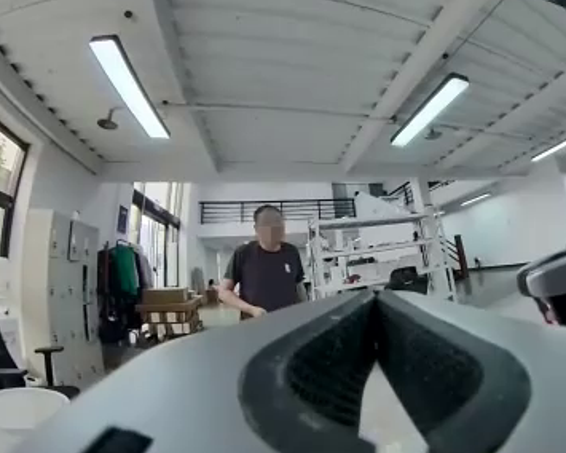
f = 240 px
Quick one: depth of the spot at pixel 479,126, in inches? 98 in
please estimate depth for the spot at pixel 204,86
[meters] 2.10 m
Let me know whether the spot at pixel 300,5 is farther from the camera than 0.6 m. yes
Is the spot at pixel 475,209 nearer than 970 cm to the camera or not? yes
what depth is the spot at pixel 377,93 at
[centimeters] 206 cm
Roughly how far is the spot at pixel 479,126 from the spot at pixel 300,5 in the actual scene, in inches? 120 in
